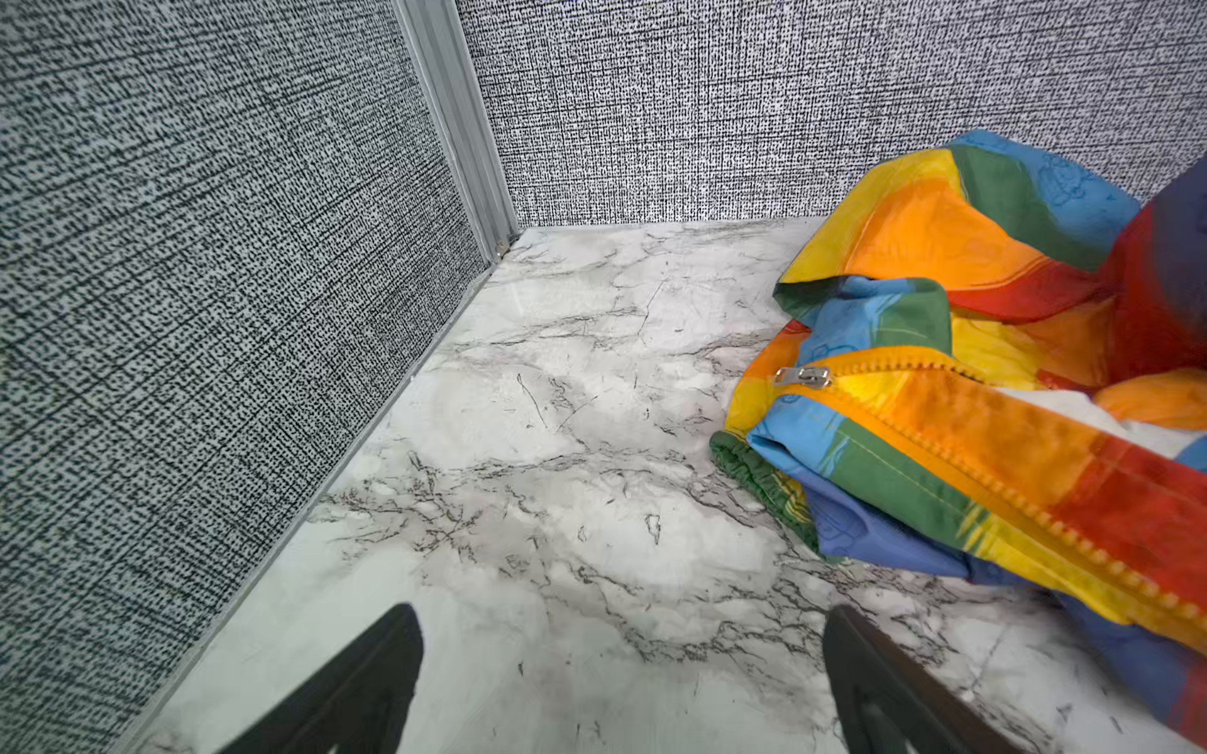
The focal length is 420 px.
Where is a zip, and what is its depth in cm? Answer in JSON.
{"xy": [805, 377], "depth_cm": 18.9}
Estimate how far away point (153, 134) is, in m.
0.241
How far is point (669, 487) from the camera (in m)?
0.240
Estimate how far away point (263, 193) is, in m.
0.297
